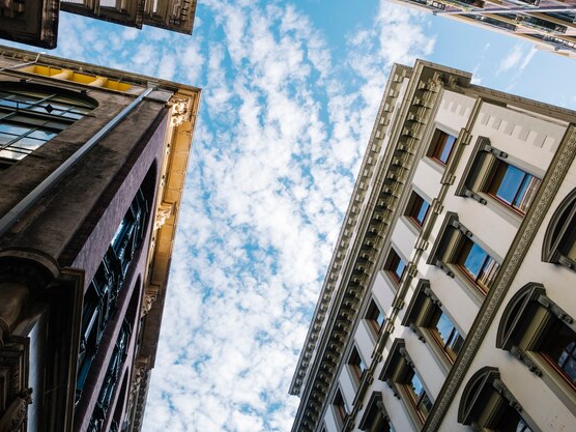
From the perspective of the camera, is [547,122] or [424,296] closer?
[547,122]

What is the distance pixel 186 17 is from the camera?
2544 cm

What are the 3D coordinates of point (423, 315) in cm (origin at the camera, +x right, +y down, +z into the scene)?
(547, 403, 1692)

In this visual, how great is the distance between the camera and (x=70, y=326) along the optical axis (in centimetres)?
832

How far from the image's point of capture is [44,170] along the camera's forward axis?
37.2 ft

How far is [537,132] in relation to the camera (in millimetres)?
13293

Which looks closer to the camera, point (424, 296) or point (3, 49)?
point (424, 296)

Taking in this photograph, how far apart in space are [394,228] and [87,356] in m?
14.9

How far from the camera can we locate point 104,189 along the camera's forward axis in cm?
1180

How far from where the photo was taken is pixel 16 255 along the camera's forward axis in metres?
7.46

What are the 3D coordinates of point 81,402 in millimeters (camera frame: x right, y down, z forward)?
(-7971, 7192, 16020)

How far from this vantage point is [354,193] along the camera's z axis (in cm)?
2522

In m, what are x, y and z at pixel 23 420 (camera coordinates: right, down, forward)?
(-4.52, 3.49, 7.09)

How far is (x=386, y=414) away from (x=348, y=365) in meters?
5.81

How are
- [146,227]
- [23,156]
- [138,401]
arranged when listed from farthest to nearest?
1. [138,401]
2. [146,227]
3. [23,156]

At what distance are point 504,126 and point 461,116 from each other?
10.3 feet

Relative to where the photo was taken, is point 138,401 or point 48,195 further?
point 138,401

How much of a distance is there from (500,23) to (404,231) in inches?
1026

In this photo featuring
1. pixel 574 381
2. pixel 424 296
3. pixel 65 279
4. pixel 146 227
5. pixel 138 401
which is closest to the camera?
pixel 65 279

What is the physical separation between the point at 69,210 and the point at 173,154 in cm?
1613

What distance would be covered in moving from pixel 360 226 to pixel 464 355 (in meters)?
10.6

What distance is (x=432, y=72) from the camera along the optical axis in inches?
841

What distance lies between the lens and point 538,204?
12344mm
